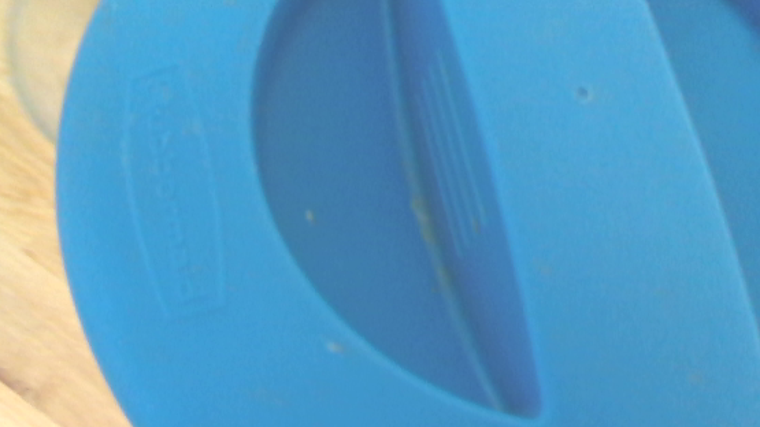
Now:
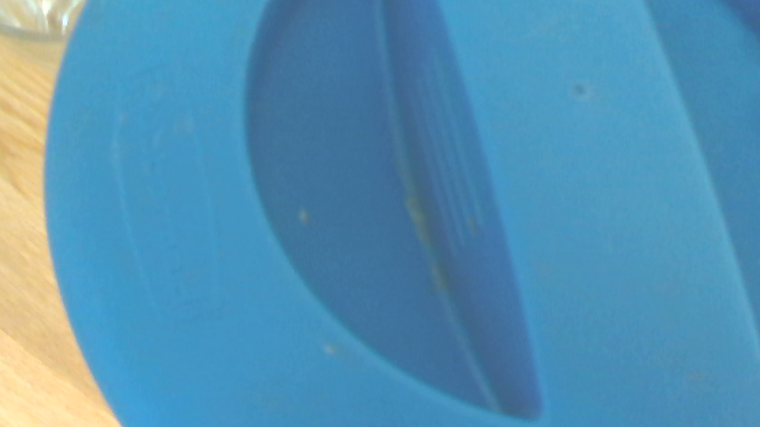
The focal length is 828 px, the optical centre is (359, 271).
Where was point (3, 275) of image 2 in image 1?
[89, 394]
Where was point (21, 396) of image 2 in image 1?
out of view
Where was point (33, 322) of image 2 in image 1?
out of view
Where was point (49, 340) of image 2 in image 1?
out of view
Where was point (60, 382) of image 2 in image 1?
out of view
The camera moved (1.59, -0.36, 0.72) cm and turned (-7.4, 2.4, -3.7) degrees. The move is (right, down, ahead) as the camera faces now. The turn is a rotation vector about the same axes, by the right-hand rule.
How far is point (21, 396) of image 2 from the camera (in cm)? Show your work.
Same point in image 1: out of view, so can't triangulate
Estimated depth ≈ 35.9 cm
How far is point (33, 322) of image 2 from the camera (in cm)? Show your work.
Same point in image 1: out of view, so can't triangulate
Estimated depth ≈ 35.9 cm
